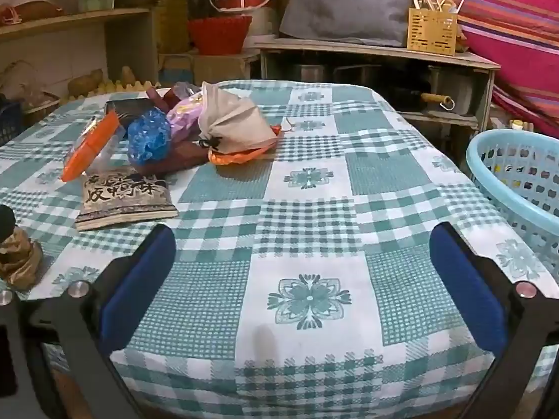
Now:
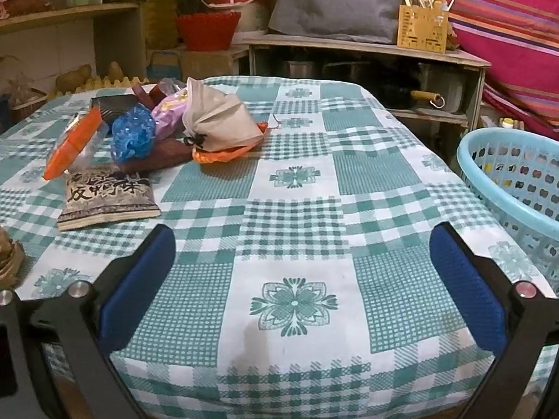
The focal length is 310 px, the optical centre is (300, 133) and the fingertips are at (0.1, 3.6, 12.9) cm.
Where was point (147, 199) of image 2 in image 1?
[164, 200]
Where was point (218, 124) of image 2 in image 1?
[233, 126]
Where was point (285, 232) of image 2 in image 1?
[300, 231]
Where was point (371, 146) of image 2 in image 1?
[383, 147]
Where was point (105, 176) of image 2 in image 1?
[122, 177]
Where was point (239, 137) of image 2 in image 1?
[254, 139]
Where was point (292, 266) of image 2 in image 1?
[307, 263]
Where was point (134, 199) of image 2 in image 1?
[151, 199]
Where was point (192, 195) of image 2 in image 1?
[208, 195]
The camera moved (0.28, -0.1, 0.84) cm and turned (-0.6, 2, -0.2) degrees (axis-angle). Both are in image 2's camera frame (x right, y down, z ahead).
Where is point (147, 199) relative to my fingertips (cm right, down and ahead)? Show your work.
Match in image 1: (164, 200)
Lens distortion: too large to triangulate
Depth ≈ 23.7 cm
Right of the camera ≈ -13.2 cm
Down from the camera ≈ 5.6 cm
From the fingertips = (right, down, depth) - fingertips = (-13.2, 5.6, 23.7) - (0.1, 3.6, 12.9) = (-13.3, 2.0, 10.8) cm
Would closing now pinch that exact spot? no
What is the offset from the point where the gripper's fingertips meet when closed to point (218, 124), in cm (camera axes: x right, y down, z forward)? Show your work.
Match in image 1: (233, 126)
Lens distortion: small
Without the rotation = (233, 126) rotated by (0.6, -2, 0.2) degrees = (222, 122)
Parallax in x = 222 - 218 = 4 px, too small to triangulate
Depth ≈ 34.5 cm
Right of the camera ≈ -9.5 cm
Down from the camera ≈ -1.1 cm
From the fingertips = (right, down, depth) - fingertips = (-9.5, -1.1, 34.5) - (0.1, 3.6, 12.9) = (-9.6, -4.7, 21.6) cm
Would closing now pinch that exact spot? no
